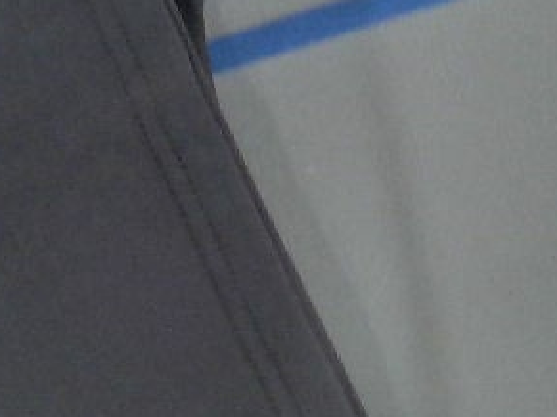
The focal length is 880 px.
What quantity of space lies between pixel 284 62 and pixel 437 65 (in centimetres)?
4.0

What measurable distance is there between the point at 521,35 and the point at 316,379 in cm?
10.4

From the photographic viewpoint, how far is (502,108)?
0.807 feet

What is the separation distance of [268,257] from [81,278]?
0.173 feet

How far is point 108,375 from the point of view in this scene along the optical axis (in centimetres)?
24.1

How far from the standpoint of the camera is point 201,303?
24.1cm

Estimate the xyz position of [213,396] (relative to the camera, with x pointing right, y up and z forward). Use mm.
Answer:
(-18, -52, 241)

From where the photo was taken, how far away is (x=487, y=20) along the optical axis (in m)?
0.247

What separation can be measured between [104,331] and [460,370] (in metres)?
0.097

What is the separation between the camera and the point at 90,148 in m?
0.244

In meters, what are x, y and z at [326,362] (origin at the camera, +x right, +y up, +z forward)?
(0.013, -0.041, 0.236)

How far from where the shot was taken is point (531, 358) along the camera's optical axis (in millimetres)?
244

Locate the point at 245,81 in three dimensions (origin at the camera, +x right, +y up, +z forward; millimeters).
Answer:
(-9, 34, 242)

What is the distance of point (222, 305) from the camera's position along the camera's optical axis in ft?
0.790

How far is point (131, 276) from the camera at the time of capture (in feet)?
0.790

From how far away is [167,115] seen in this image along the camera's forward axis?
0.239m

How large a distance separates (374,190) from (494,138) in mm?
34
